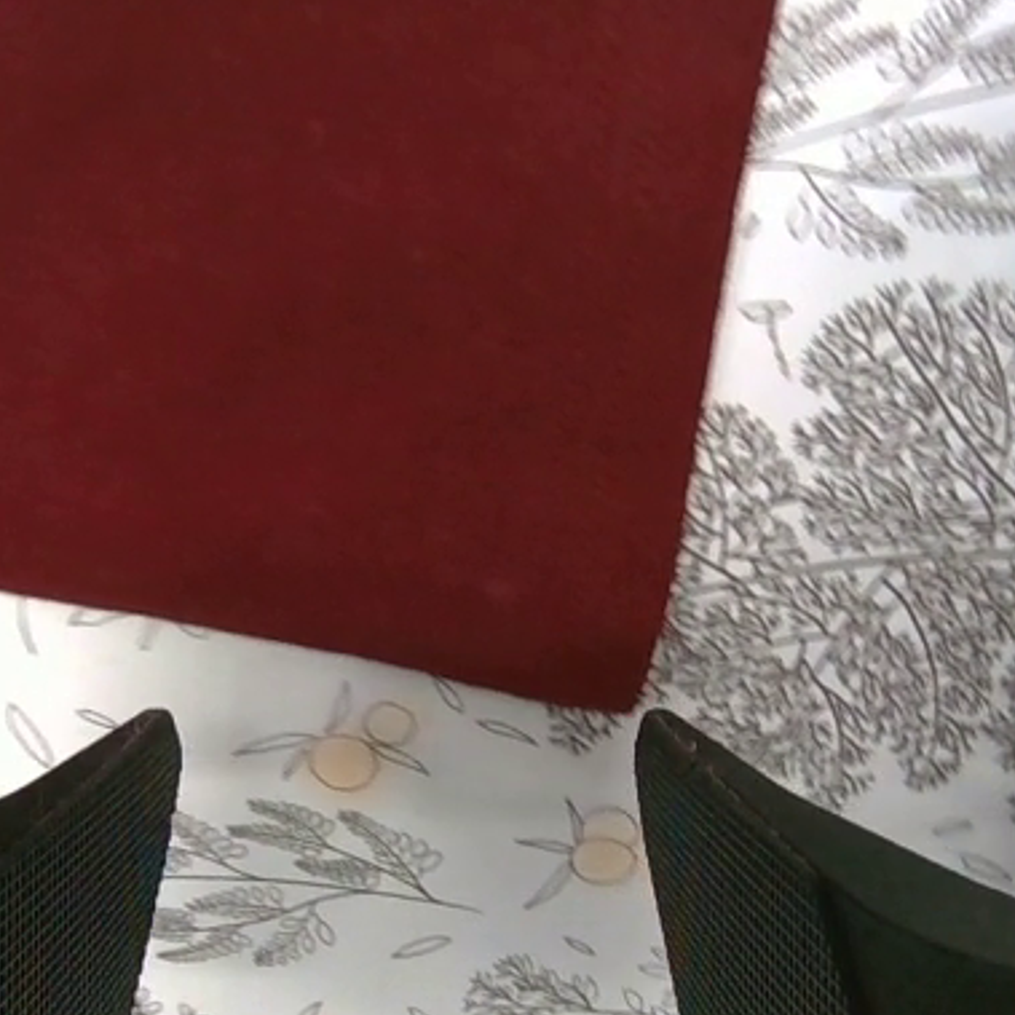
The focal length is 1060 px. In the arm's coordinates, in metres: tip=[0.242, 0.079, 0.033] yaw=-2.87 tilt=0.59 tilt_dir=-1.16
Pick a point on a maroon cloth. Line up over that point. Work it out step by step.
Maroon cloth: at (255, 293)
Where the gripper would land: (419, 675)
Error right in the image ≈ -0.025 m
Error up in the image ≈ 0.060 m
Image right, in the arm's axes = (cos(yaw), sin(yaw)) = (cos(-2.87), sin(-2.87)) = (-0.963, -0.268)
Image up, in the arm's axes = (-sin(yaw), cos(yaw)) = (0.268, -0.963)
Move = error right × image right + error up × image up = -0.025 × (-0.963, -0.268) + 0.060 × (0.268, -0.963) = (0.040, -0.051) m
New position = tip + move = (0.242, 0.079) + (0.040, -0.051) = (0.282, 0.028) m
Distance to move = √(0.040² + (-0.051)²) = 0.065 m
Lined up to begin with (within 0.02 m)? 0.065 ≥ 0.02, so no
